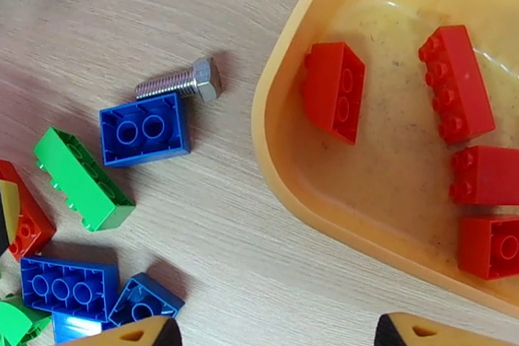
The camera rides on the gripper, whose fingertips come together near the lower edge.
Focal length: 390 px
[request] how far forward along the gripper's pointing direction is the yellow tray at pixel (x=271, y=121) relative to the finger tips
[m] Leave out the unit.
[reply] 0.100
